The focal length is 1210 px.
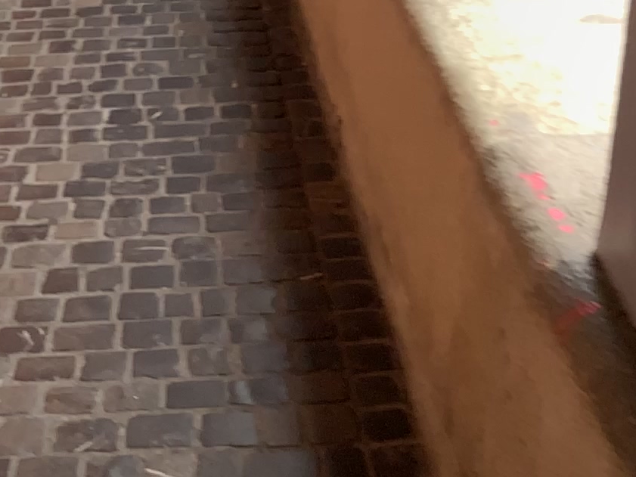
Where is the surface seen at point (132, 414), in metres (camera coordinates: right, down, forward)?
(-0.32, 0.31, 2.12)

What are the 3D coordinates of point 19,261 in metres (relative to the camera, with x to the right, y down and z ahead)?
(-0.63, 0.05, 2.55)

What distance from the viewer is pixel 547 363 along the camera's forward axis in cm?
130

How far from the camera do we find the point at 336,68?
2.78m

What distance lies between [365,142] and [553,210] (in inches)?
37.9

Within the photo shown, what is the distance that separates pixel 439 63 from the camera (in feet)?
6.04

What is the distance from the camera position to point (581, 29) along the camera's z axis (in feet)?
6.33

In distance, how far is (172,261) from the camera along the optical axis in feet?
8.35

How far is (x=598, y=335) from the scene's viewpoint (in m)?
1.25

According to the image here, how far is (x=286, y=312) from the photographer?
2390 millimetres

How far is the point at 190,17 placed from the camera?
3732 millimetres

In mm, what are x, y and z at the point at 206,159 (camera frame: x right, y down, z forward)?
(-271, -193, 2945)

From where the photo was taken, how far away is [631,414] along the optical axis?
1151mm
